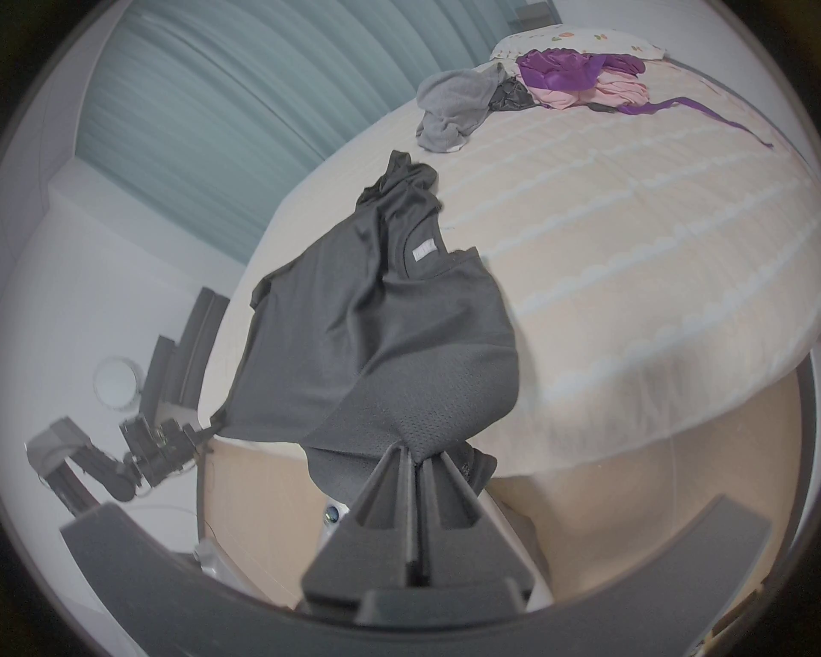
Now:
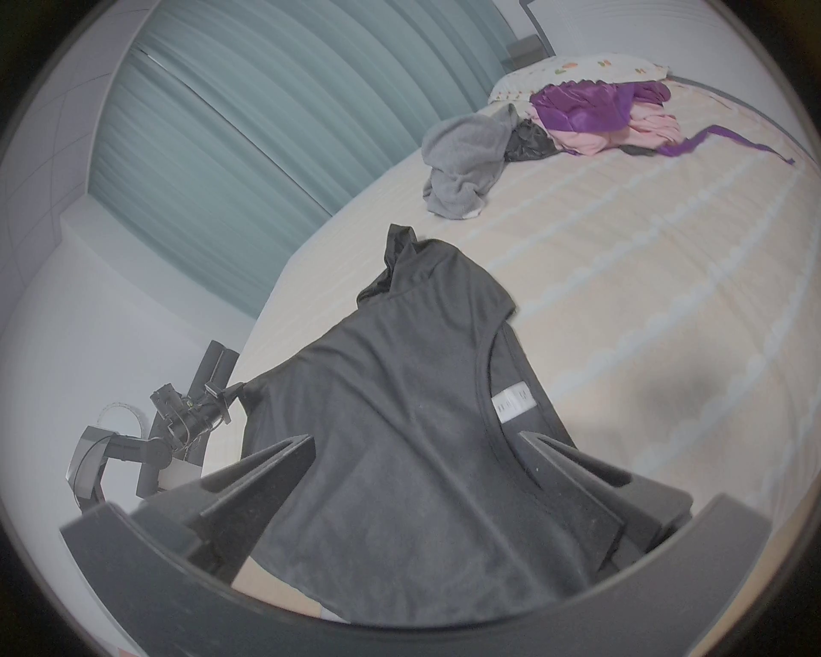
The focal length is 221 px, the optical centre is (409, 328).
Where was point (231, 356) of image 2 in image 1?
[221, 304]
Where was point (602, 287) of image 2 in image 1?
[539, 191]
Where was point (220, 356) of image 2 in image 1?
[211, 304]
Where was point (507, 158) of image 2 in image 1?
[491, 107]
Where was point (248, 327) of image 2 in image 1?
[240, 272]
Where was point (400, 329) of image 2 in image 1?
[390, 228]
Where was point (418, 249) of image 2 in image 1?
[410, 169]
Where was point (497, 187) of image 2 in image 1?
[479, 130]
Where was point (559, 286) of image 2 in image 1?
[509, 192]
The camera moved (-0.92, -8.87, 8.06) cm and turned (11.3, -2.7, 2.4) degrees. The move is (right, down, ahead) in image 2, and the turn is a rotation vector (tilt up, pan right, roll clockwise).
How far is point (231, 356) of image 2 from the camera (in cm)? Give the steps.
In image 1: (221, 304)
Lens distortion: too large to triangulate
Depth by eye: about 192.0 cm
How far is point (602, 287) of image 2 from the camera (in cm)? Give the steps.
In image 1: (539, 191)
Lens distortion: too large to triangulate
Depth by eye: about 15.3 cm
